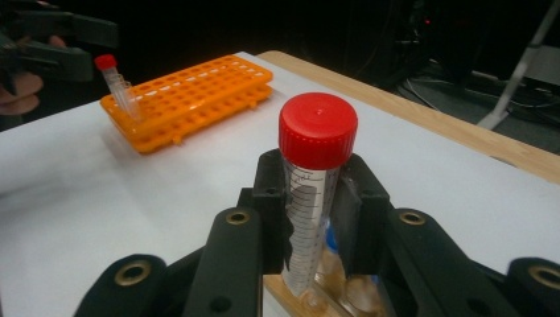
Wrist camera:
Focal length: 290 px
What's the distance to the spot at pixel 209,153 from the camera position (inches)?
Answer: 15.4
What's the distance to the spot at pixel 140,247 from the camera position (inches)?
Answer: 11.1
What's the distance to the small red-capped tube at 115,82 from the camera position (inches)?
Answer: 13.9
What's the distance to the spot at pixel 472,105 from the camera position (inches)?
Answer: 65.5
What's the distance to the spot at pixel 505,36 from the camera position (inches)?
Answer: 65.4
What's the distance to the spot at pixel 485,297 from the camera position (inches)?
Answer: 1.8
